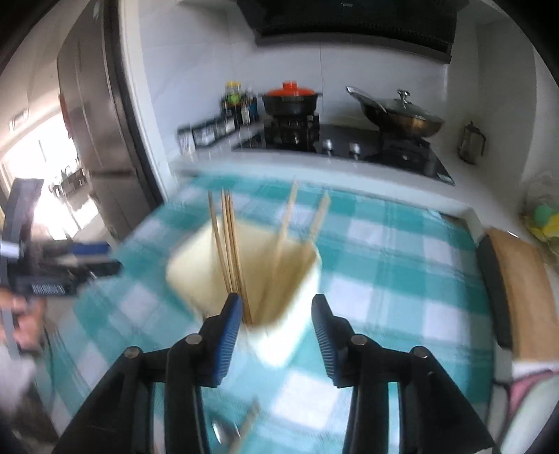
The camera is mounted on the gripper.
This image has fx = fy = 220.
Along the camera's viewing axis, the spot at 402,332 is 26.9 cm out.
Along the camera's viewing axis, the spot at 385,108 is 49.1 cm out.
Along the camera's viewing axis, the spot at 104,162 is 83.8 cm out.
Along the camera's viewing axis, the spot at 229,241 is 29.2 cm out.
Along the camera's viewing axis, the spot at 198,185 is 65.7 cm out.
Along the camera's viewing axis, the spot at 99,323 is 30.9 cm out.
